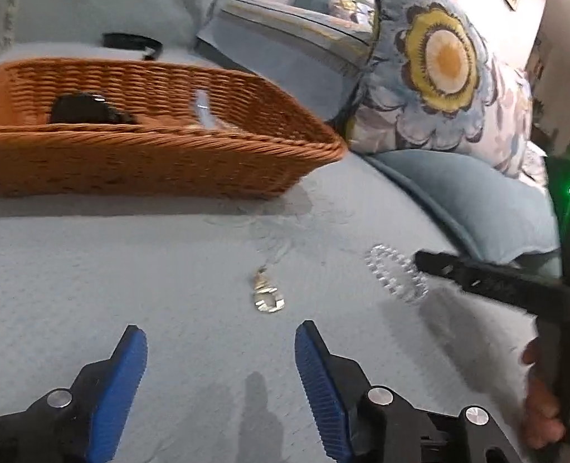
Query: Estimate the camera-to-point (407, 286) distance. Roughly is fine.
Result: about 26 centimeters
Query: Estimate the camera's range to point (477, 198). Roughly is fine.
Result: about 44 centimeters
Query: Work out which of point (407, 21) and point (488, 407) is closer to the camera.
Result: point (488, 407)
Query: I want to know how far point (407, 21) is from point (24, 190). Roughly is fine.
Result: about 54 centimeters
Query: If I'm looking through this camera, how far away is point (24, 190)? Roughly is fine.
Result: about 17 centimeters
